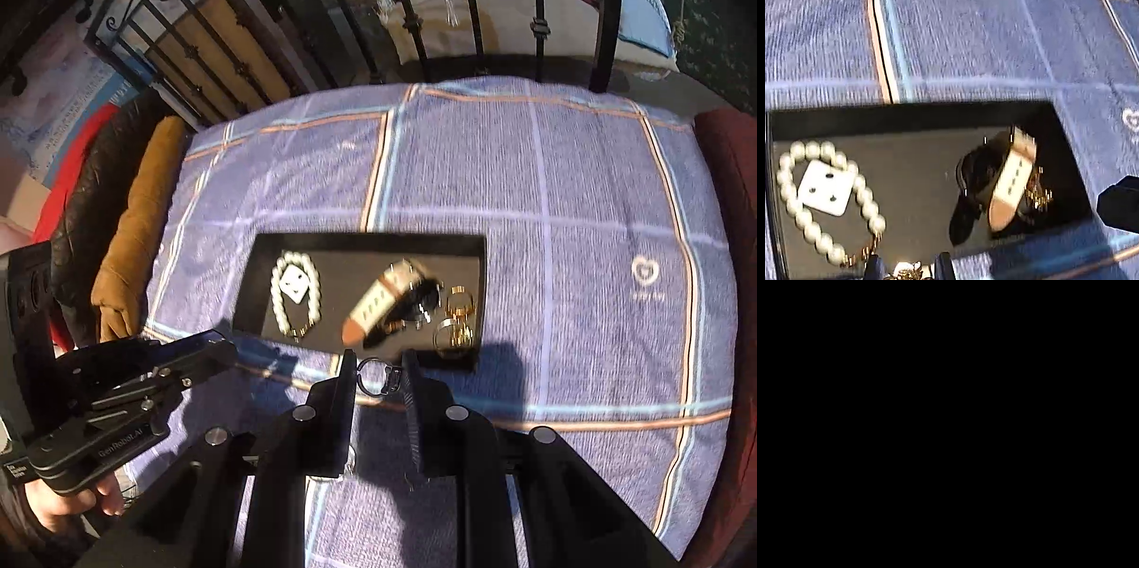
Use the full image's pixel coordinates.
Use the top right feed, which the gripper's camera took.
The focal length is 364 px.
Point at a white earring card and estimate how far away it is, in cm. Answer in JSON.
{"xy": [825, 189], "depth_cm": 21.2}
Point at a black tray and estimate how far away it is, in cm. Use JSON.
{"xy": [911, 117], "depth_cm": 22.9}
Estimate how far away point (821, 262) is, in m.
0.198
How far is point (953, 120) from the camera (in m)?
0.245
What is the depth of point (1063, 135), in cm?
24.0
